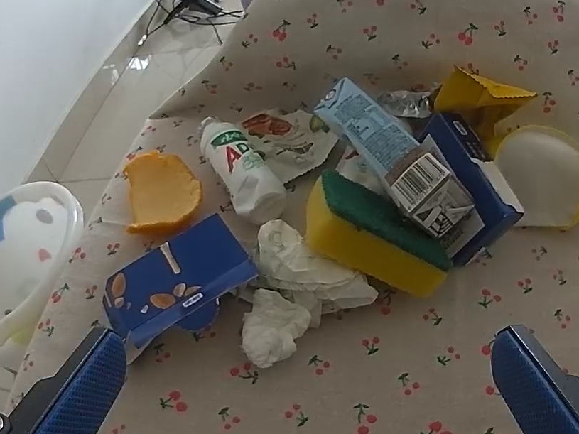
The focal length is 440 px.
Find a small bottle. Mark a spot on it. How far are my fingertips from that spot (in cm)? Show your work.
Where the fingertips would meet: pixel (315, 326), depth: about 12.9 cm
Small bottle: pixel (255, 188), depth: about 30.9 cm
Forward = object depth - fingertip depth = 30.9 - 12.9 = 18.0 cm
Right of the fingertips: about -4.1 cm
Down from the fingertips: about -4.9 cm
Straight-line distance = sqrt(forward^2 + right^2 + down^2) = sqrt(18.0^2 + (-4.1)^2 + (-4.9)^2) = 19.1 cm
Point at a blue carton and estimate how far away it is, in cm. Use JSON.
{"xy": [175, 284], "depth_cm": 26.7}
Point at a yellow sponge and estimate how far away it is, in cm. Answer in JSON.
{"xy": [353, 226], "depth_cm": 23.2}
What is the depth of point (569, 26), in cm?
29.8
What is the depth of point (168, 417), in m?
0.228
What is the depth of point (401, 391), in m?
0.235
